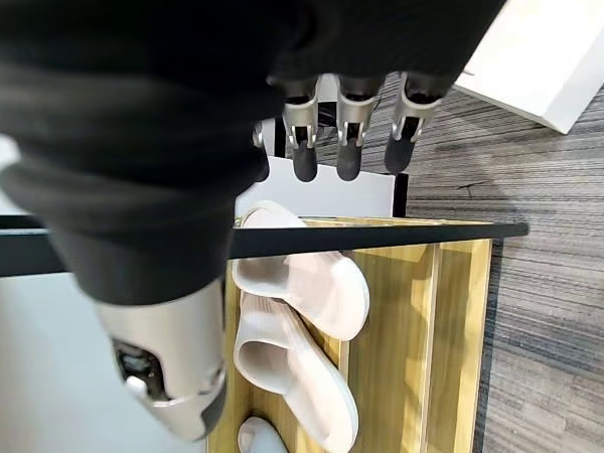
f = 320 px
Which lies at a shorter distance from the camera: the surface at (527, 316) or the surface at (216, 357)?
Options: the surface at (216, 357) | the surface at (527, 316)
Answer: the surface at (216, 357)
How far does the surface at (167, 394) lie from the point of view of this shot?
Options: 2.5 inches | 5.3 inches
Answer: 2.5 inches
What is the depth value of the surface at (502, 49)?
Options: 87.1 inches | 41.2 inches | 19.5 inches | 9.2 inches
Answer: 19.5 inches
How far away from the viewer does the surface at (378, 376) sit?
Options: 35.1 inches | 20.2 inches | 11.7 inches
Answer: 20.2 inches
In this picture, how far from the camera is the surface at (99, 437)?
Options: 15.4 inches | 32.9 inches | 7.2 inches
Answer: 15.4 inches
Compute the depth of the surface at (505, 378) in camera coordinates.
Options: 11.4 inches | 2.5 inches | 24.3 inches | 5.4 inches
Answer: 24.3 inches
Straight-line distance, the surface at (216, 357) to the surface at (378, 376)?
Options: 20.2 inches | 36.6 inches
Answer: 20.2 inches
